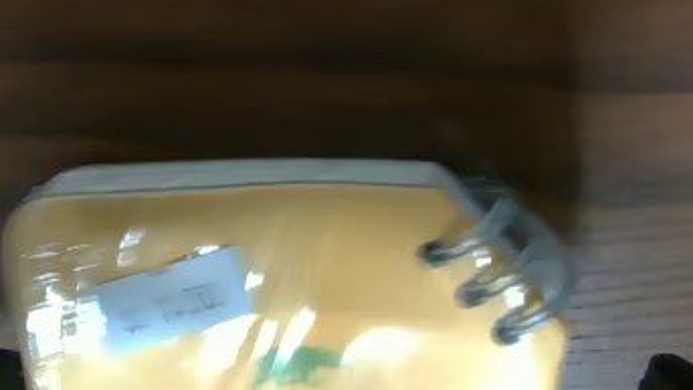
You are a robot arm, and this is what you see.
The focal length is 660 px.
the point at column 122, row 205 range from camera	0.086 meters
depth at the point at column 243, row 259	0.089 meters
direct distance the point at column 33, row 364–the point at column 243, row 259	0.032 meters
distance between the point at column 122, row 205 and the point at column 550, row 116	0.065 meters
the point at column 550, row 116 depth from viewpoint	0.103 meters
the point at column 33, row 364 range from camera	0.089 meters
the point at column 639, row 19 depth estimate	0.099 meters
